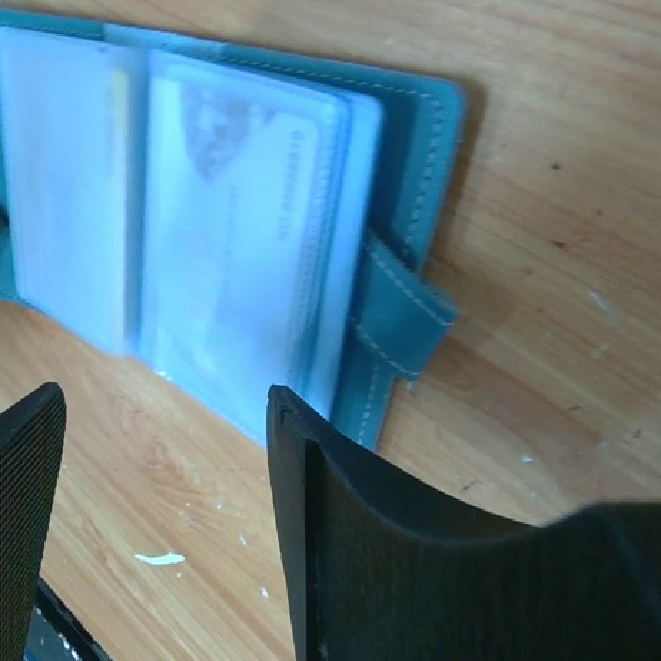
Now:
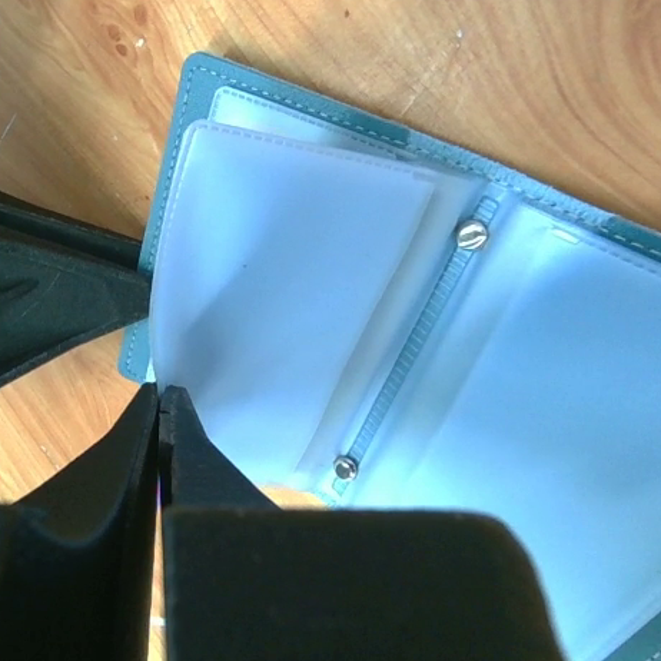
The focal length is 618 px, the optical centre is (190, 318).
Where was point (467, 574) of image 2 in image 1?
on the gripper
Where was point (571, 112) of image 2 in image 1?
out of view
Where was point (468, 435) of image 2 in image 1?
[252, 231]
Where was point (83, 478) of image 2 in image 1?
on the gripper
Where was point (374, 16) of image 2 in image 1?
out of view
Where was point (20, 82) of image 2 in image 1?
out of view
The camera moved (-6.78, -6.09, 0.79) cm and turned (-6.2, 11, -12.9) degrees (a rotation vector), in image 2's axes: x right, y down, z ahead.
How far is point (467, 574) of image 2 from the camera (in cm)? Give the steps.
Match in image 1: it moves with the camera, so can't triangulate
Depth by eye ≈ 3.1 cm
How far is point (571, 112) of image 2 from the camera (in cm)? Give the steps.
Match in image 1: out of view, so can't triangulate
Depth by eye ≈ 12.0 cm
